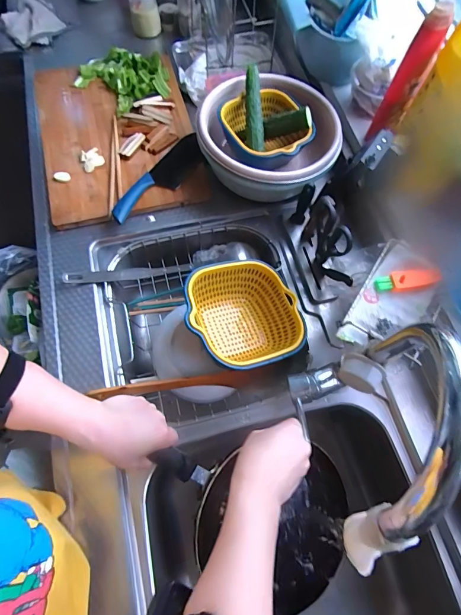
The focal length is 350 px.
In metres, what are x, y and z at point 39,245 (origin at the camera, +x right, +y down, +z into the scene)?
(-0.338, -0.110, 0.614)

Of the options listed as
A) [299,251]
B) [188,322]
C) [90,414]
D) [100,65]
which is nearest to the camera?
[90,414]

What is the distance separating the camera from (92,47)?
88.4 centimetres

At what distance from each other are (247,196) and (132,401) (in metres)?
0.42

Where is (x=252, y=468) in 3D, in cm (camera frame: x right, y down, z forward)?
(2.2, 16.2, 34.8)

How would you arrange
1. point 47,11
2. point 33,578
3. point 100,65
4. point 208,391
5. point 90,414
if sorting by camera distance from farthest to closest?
point 47,11, point 100,65, point 208,391, point 90,414, point 33,578

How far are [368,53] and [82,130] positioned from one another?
2.022 feet

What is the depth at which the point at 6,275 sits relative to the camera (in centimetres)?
67.1

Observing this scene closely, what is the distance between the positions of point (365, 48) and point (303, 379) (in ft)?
1.86

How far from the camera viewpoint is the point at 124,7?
0.85 metres

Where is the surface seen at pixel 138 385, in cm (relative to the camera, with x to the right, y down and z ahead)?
(-13.7, 11.6, 51.7)

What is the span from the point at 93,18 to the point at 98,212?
0.64 m

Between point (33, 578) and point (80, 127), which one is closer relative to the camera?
point (33, 578)

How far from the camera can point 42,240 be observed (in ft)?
2.03

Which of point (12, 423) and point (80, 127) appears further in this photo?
point (80, 127)

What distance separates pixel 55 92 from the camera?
0.74 meters

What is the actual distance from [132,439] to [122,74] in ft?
2.43

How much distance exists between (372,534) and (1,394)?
14.14 inches

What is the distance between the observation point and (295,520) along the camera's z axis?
589 millimetres

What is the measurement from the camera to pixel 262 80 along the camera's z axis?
0.66 meters

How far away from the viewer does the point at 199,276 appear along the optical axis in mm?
550

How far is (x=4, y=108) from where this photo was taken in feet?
3.21

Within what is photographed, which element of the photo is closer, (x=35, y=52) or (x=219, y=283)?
(x=219, y=283)
